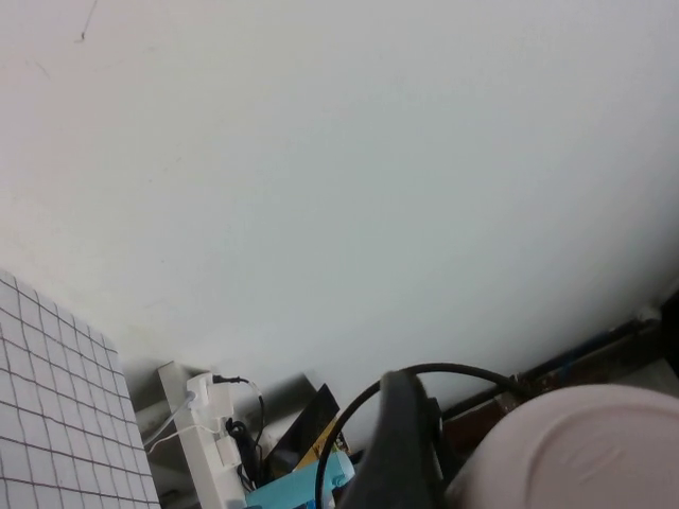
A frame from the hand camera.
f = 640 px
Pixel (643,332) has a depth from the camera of 3.76 m.
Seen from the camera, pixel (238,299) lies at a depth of 1.28 m.
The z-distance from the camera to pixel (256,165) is 0.91 m.
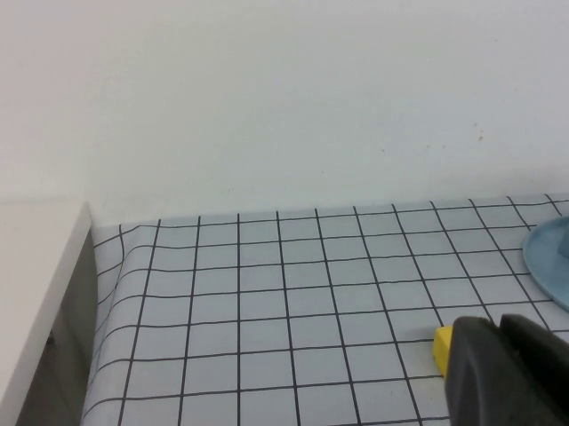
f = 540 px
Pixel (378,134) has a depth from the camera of 0.68 m.
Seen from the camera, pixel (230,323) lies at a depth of 0.57 m.
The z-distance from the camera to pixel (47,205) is 0.70 m.
